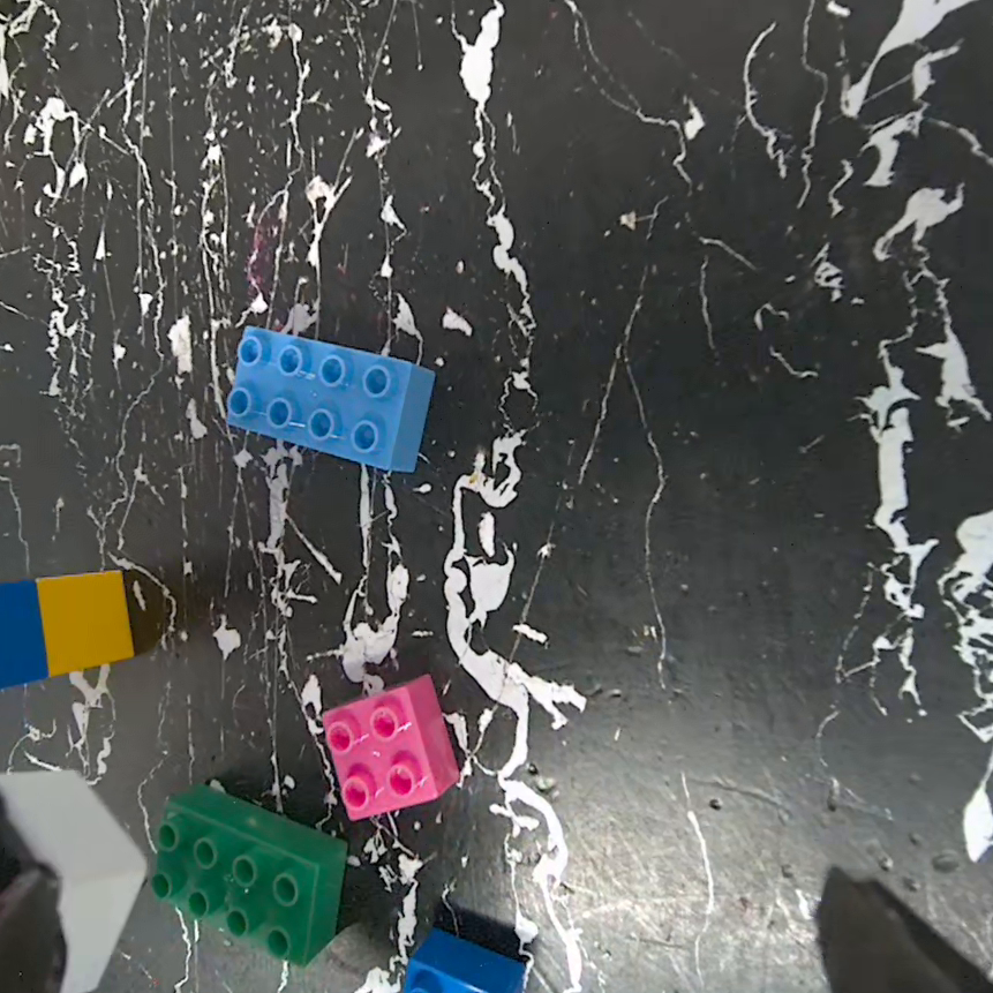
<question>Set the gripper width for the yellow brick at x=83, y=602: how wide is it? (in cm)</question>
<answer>~3.1cm</answer>
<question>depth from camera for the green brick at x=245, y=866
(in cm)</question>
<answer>~25.0cm</answer>
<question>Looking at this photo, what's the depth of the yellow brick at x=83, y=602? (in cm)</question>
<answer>~28.1cm</answer>
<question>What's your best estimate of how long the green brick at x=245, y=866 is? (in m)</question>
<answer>~0.067m</answer>
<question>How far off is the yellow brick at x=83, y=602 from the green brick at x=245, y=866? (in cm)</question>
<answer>~10.5cm</answer>
